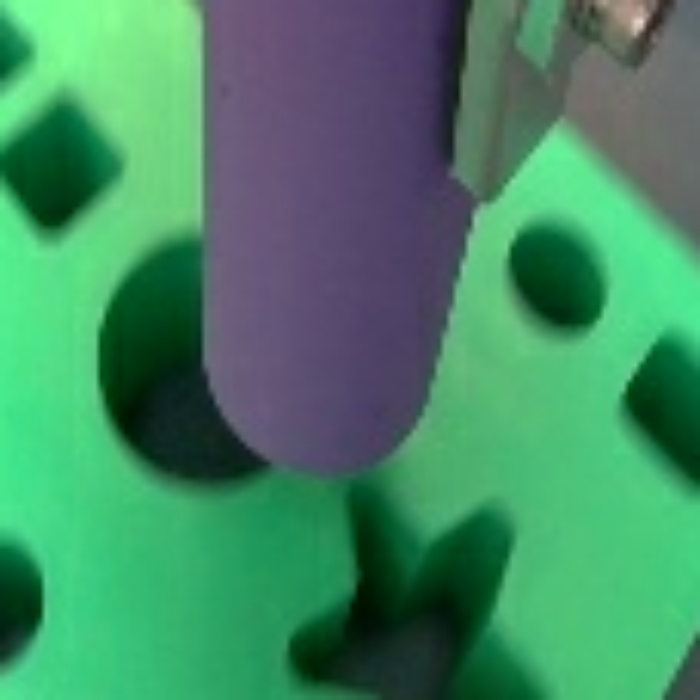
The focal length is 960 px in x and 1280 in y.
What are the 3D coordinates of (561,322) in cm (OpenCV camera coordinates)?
(6.0, -0.6, 27.6)

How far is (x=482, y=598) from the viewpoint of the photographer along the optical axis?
24.2 cm

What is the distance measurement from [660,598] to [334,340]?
0.105 metres

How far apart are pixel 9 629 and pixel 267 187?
133mm

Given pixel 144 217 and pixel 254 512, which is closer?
pixel 254 512

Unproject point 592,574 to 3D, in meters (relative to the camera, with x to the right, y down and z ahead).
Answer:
(0.054, 0.037, 0.222)

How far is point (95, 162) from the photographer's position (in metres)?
0.259

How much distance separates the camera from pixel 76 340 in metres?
0.224

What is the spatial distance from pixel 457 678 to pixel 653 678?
1.94 inches

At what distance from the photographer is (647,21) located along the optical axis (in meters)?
0.108

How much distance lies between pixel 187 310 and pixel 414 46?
150 mm

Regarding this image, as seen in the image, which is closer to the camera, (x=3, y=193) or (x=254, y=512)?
(x=254, y=512)

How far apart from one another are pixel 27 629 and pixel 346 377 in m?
0.114

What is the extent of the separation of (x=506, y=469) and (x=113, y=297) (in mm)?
98

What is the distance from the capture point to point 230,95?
13.6 centimetres

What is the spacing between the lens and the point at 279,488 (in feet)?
0.716

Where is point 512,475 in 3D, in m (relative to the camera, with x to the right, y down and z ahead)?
(0.037, 0.021, 0.228)

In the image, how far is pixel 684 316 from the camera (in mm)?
251

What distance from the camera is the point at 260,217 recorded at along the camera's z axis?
5.72 inches

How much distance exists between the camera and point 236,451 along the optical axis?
0.266 m
